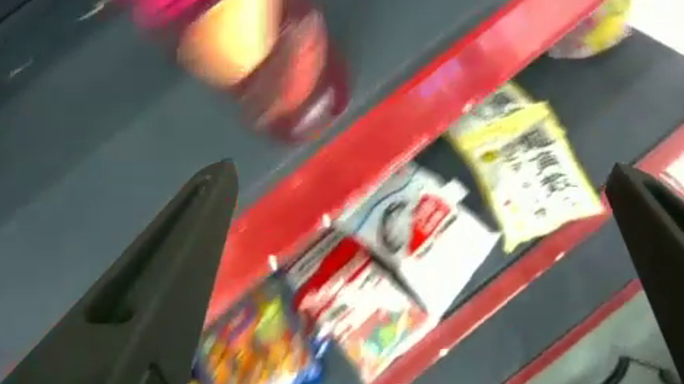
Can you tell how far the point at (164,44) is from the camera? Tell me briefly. Close to 16.3 inches.
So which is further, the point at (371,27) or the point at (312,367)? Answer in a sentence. The farther one is the point at (312,367).
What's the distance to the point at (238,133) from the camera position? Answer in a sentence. That's 12.7 inches.
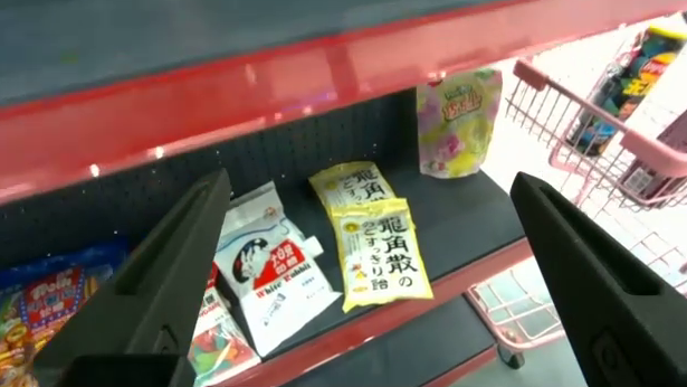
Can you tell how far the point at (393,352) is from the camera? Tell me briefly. Close to 34.3 inches.
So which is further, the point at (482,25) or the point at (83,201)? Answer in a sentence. The farther one is the point at (83,201).
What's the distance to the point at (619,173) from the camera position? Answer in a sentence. That's 23.3 inches.
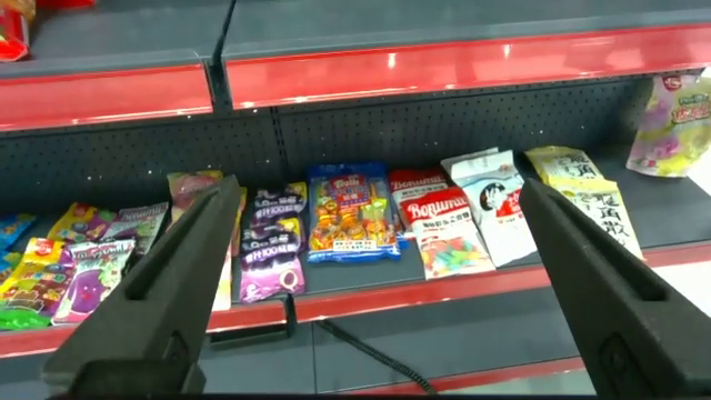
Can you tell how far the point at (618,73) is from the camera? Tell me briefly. Close to 13.5 inches.
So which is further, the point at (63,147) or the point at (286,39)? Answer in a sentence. The farther one is the point at (63,147).
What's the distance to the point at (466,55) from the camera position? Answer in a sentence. That's 12.5 inches.
